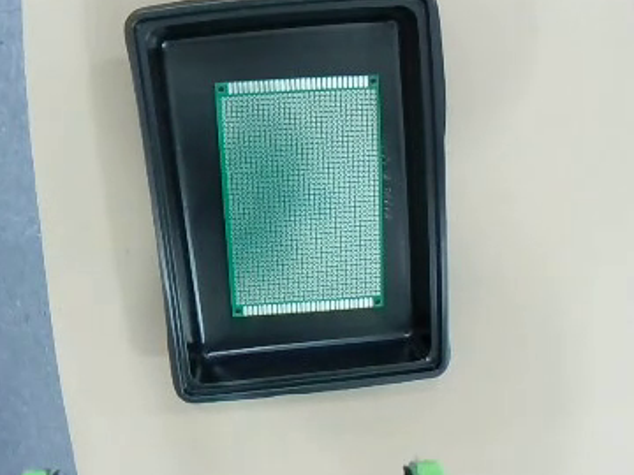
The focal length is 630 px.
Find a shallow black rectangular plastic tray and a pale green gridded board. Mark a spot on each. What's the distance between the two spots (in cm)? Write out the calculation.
Shallow black rectangular plastic tray: at (191, 46), depth ≈ 28.9 cm
Pale green gridded board: at (300, 139), depth ≈ 30.2 cm
Difference in the image plane ≈ 6.8 cm
Depth difference = 30.2 − 28.9 = 1.3 cm
Distance = √(difference in the image plane² + depth difference²) = √(6.8² + 1.3²) = 6.9 cm
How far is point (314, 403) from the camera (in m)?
0.35
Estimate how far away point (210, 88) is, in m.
0.29
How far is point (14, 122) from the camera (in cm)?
115.2
